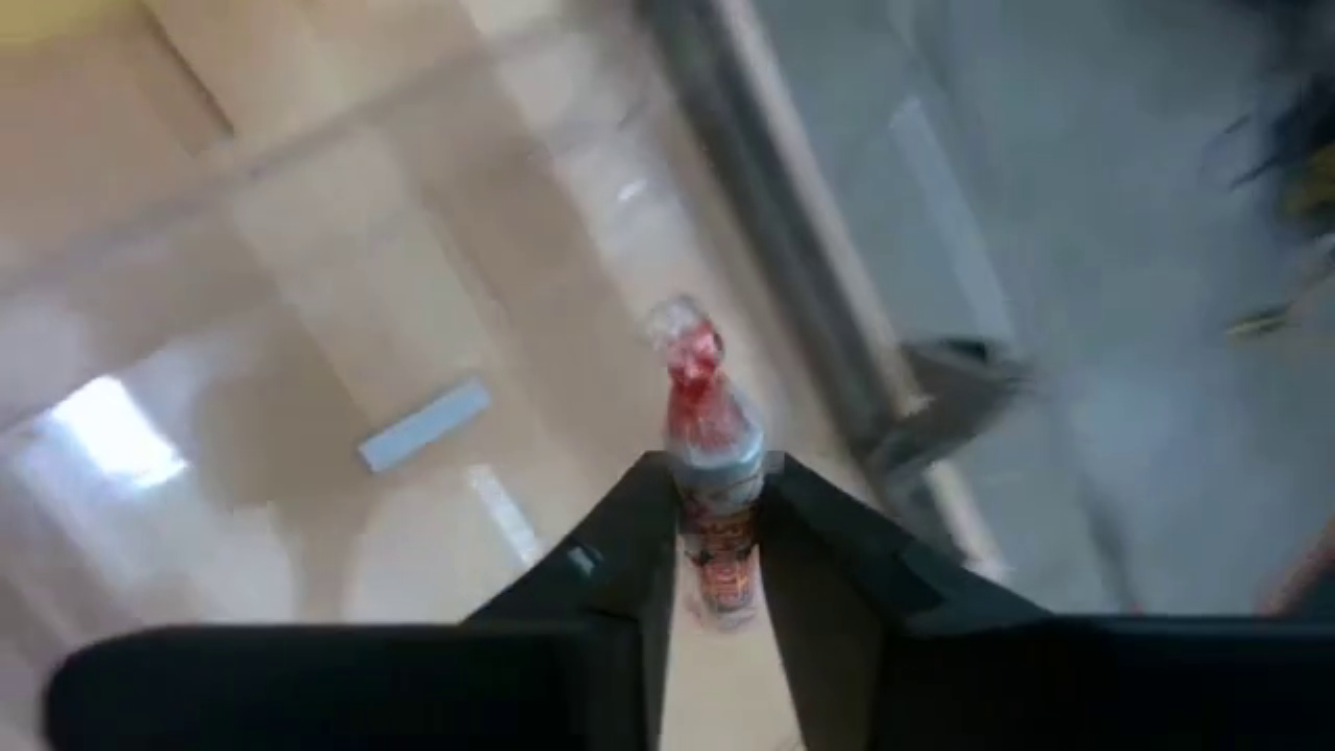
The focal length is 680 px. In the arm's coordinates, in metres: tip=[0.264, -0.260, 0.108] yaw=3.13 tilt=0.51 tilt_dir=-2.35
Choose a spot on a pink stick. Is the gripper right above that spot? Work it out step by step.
Pink stick: at (710, 470)
Where the gripper would land: (562, 430)
Gap right in the picture: about -0.011 m, after correcting for the viewing angle (in raw pixels, the point is right of the landing spot)
Gap up in the picture: about 0.006 m, after correcting for the viewing angle (in raw pixels, the point is below the landing spot)
Picture right, in the arm's axes = (cos(yaw), sin(yaw)) = (cos(3.13), sin(3.13)) = (-1.000, 0.012)
Picture up, in the arm's axes = (-sin(yaw), cos(yaw)) = (-0.012, -1.000)
Move = gap right * picture right + gap up * picture up = -0.011 * (-1.000, 0.012) + 0.006 * (-0.012, -1.000) = (0.011, -0.006) m
Target = tip + move = (0.264, -0.260) + (0.011, -0.006) = (0.275, -0.266) m
Distance to move = sqrt(0.011^2 + (-0.006)^2) = 0.013 m
Lined up (within 0.02 m)? 0.013 < 0.02, so yes
